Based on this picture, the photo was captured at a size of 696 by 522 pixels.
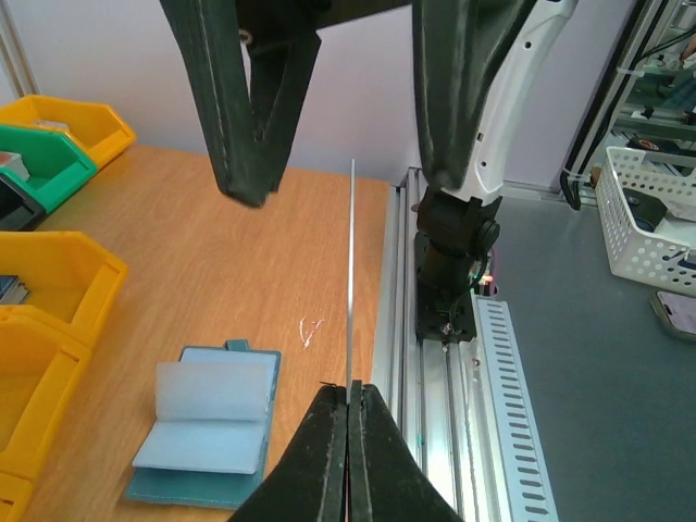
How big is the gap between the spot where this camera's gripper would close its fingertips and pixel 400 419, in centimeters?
34.9

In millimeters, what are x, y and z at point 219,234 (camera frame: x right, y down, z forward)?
(-177, -33, 601)

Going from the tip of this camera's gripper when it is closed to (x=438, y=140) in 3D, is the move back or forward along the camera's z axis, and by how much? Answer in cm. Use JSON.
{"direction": "back", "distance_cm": 1.8}

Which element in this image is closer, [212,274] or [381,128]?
[212,274]

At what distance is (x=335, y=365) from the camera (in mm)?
451

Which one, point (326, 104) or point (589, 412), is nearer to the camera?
point (589, 412)

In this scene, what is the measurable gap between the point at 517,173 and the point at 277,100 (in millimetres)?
744

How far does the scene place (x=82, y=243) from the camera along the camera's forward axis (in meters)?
0.455

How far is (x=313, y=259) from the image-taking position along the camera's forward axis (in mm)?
580

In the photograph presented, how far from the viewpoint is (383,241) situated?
0.626 meters

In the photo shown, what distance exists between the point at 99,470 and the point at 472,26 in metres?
0.416

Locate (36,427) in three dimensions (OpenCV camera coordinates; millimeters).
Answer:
(-243, 134, 332)

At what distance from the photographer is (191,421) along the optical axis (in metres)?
0.377

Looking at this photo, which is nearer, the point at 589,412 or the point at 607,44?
the point at 589,412

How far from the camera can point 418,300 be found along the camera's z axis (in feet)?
1.726

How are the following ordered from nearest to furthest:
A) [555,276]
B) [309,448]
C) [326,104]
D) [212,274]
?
[309,448]
[212,274]
[555,276]
[326,104]

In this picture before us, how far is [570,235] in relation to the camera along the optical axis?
0.681m

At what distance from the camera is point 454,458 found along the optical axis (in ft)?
1.270

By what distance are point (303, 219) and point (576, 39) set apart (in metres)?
0.491

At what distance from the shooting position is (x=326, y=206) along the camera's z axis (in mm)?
683

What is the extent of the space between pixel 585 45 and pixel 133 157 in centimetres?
75.6

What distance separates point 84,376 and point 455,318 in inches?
15.75

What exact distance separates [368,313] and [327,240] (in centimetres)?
14.7

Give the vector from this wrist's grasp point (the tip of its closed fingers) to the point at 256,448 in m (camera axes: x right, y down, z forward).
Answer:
(-0.076, 0.128, 0.265)

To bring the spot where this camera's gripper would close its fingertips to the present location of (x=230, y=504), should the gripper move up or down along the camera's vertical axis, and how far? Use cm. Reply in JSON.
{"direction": "down", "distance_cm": 16.1}

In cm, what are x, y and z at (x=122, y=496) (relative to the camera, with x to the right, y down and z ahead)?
(-17.7, 19.0, 33.6)

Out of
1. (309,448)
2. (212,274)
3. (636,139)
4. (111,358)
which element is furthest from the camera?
(636,139)
